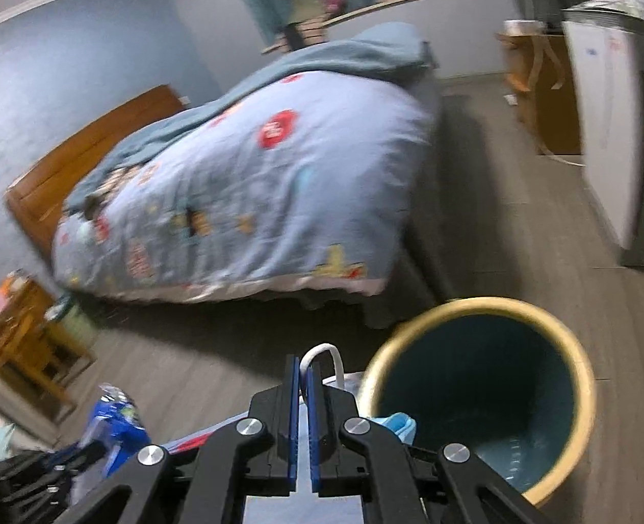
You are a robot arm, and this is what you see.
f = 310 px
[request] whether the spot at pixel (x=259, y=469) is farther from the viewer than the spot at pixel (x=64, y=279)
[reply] Nope.
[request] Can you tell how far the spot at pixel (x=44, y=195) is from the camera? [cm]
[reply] 141.4 centimetres.
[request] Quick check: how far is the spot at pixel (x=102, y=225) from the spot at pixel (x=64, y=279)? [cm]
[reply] 74.6 centimetres.
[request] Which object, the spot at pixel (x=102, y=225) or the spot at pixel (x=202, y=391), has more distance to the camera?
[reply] The spot at pixel (x=102, y=225).
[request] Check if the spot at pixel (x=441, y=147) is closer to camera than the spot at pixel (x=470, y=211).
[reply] Nope.
